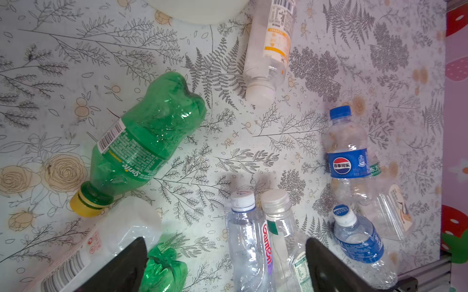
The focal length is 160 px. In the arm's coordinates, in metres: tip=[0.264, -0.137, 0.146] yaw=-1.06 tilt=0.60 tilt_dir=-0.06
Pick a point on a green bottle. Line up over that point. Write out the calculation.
Green bottle: pixel (144, 144)
Where the gripper would land: (190, 195)
Error right in the picture ≈ -0.051 m
Error up in the picture ≈ 0.061 m
Picture right, in the arm's axes = (cos(yaw), sin(yaw)) = (cos(-1.06), sin(-1.06)) = (0.489, -0.872)
Picture up, in the arm's axes = (-sin(yaw), cos(yaw)) = (0.872, 0.489)
Move = error right × picture right + error up × picture up = -0.051 × (0.489, -0.872) + 0.061 × (0.872, 0.489) = (0.028, 0.074) m
New position = tip + move = (0.264, -0.137) + (0.028, 0.074) = (0.292, -0.063) m
Distance to move = √(0.028² + 0.074²) = 0.079 m
Lined up already (within 0.02 m)? 0.079 ≥ 0.02, so no
